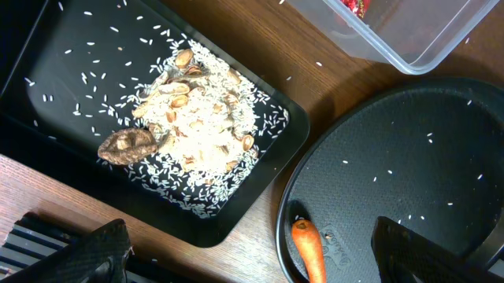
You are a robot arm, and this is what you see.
> Are my finger tips less than 0.34 m off from the carrot? Reply YES or NO.
YES.
> Align with the shallow black tray near [64, 157]: left or right?
Left.
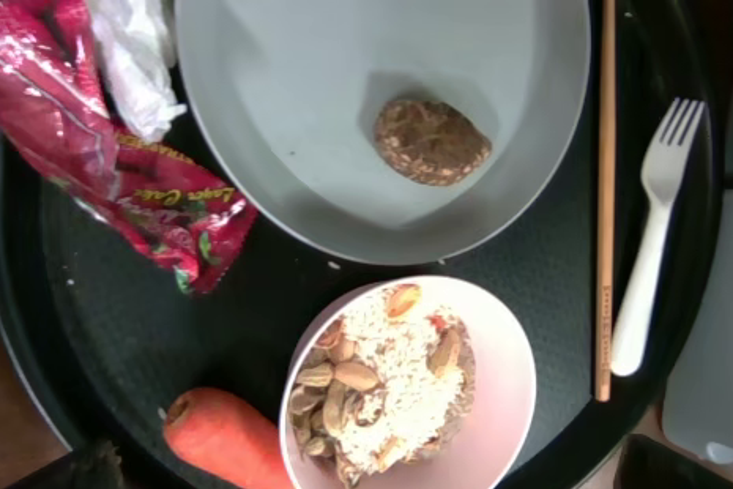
> Are my finger tips less than 0.074 m off from the red wrapper? Reply YES or NO.
NO.
> Align with the carrot: left or right?
Left.
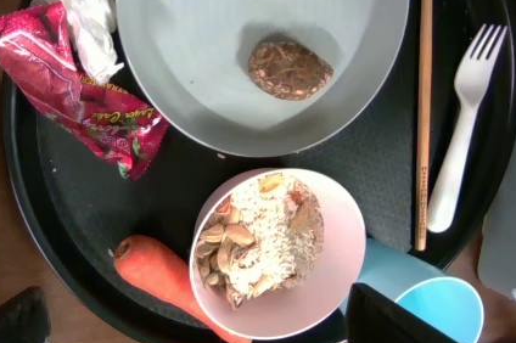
> Are my finger tips less than 0.1 m off from the carrot? Reply YES or NO.
NO.
> Align with the white fork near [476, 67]: left or right?
Right.
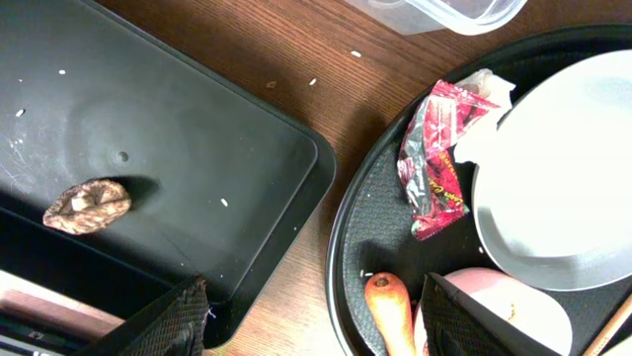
> Are my finger tips less than 0.25 m off from the carrot? Reply YES or NO.
YES.
